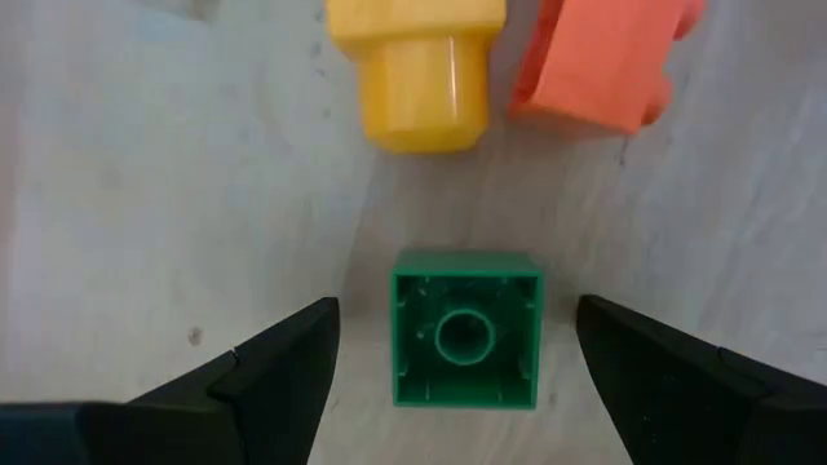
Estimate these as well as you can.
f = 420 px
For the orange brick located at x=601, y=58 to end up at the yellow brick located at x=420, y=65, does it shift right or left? left
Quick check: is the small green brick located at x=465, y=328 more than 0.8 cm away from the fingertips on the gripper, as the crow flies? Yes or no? Yes
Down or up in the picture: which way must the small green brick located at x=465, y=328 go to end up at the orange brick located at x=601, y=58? up
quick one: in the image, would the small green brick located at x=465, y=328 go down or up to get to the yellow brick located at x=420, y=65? up
